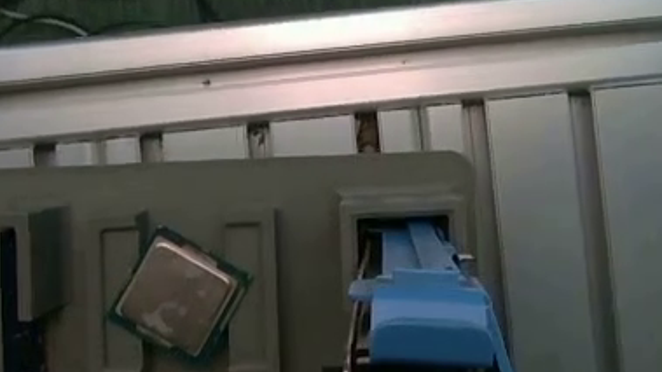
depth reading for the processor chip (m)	0.226
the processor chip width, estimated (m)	0.035
